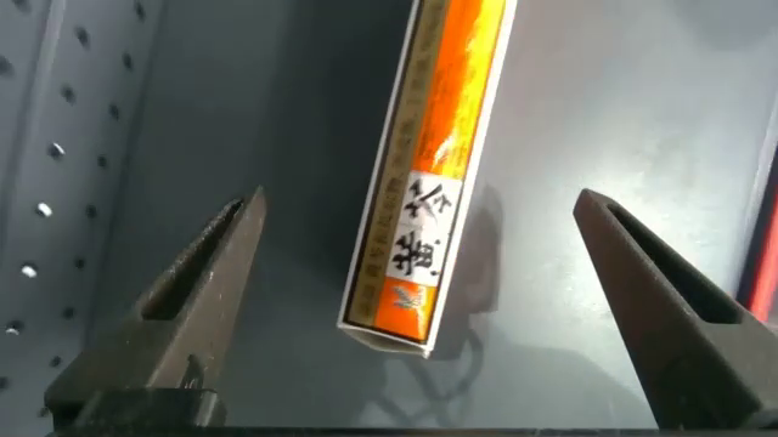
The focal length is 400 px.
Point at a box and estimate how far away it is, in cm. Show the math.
Position in the image: (419, 206)
Edges: (376, 158), (475, 181)
Apparent span = sqrt((475 - 376)^2 + (181 - 158)^2) = 102 px
Physical span ≈ 3.5 cm
Depth = focal length * physical span / apparent span = 400 * 3.5 / 102 = 13.7 cm
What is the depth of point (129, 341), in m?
0.072
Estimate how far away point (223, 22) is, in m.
0.188
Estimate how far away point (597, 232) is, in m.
0.112
